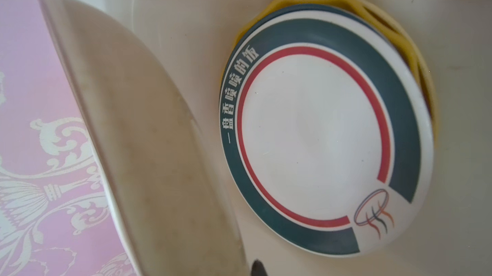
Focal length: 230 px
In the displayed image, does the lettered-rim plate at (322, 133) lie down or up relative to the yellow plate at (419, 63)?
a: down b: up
a
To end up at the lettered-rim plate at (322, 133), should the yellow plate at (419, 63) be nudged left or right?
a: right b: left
b
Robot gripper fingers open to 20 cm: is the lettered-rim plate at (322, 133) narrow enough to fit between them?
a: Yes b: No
a
